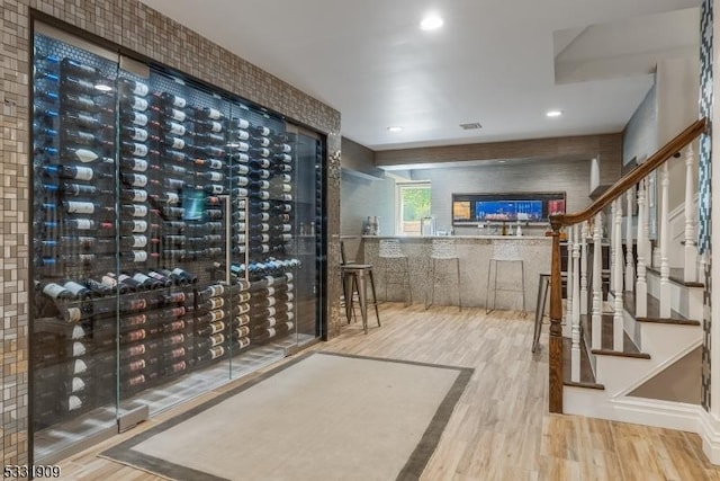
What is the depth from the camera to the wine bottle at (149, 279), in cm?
281.1
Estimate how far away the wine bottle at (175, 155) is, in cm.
306.1
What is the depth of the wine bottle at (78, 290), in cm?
235.7
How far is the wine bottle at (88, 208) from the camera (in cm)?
239.1
